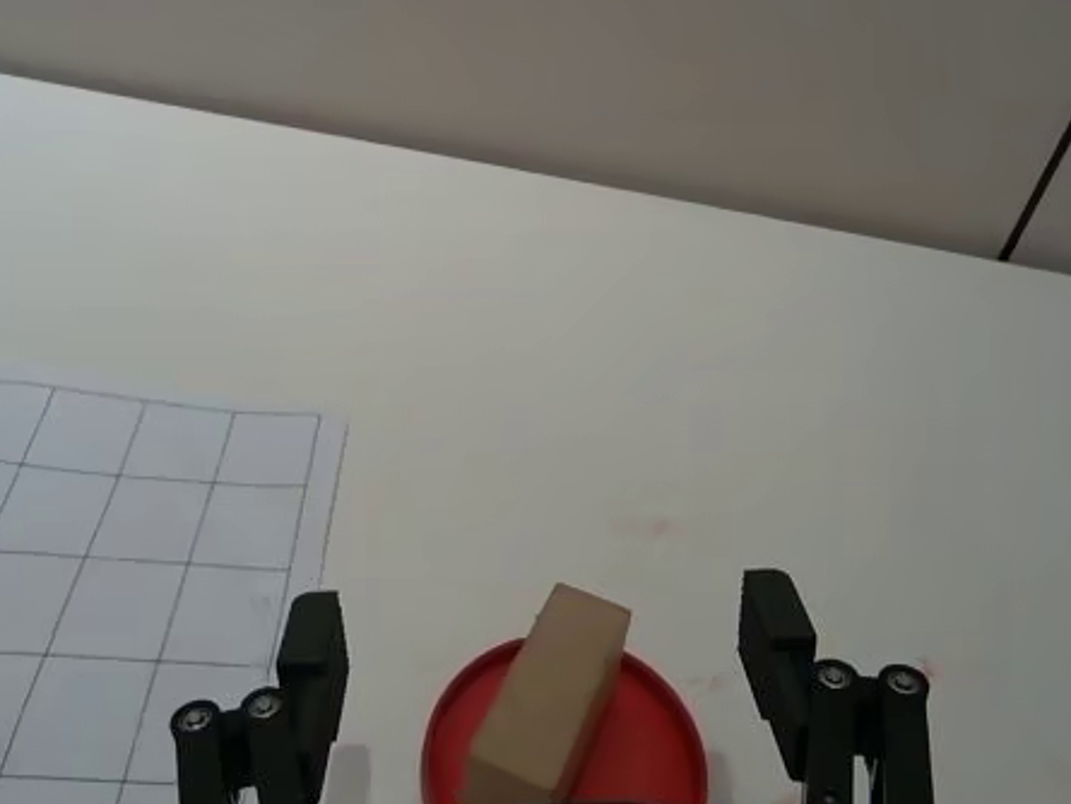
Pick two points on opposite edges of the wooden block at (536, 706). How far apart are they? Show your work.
Actual span ≈ 2.1 cm
Opposite edges: (500, 690), (592, 731)
Span in the image = √((592 − 500)² + (731 − 690)²) = 101 px
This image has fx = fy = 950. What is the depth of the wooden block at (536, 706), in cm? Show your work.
Depth = focal length × actual span / span in the image = 950 × 2.1 / 101 = 19.8 cm
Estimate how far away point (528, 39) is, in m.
0.392
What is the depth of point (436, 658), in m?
0.247
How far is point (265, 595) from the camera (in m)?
0.251
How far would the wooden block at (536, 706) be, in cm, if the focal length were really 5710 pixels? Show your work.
Depth = focal length × actual span / span in the image = 5710 × 2.1 / 101 = 118.7 cm
